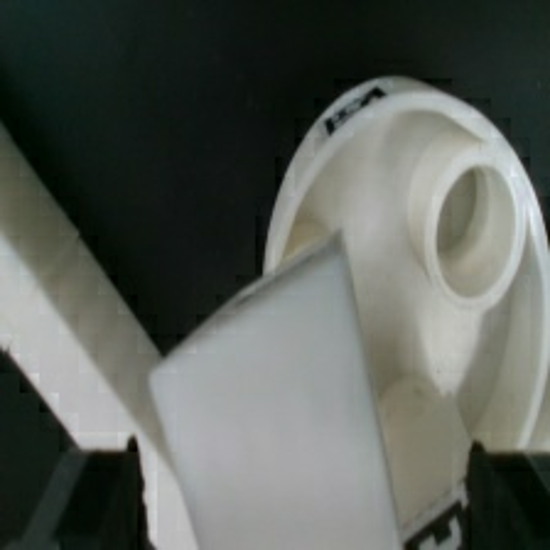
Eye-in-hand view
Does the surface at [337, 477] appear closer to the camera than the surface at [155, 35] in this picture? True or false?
True
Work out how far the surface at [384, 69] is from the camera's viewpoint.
5.7 in
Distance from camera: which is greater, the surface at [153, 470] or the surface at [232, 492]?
The surface at [153, 470]
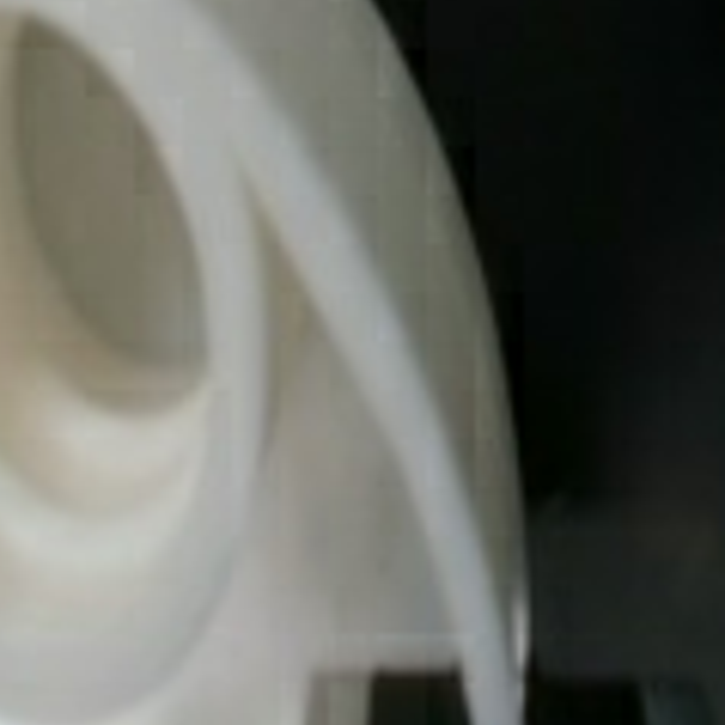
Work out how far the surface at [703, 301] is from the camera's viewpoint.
3.6 in
